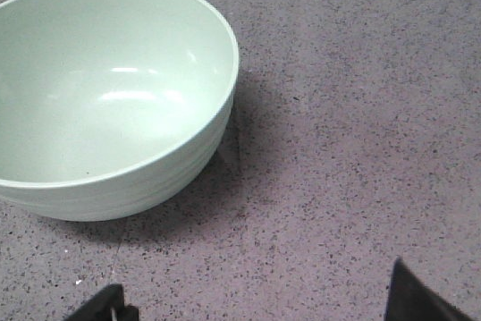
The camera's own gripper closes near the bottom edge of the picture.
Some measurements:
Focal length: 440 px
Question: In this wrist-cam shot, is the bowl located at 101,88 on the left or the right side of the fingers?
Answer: left

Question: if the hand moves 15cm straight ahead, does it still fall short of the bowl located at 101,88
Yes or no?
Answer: Yes.

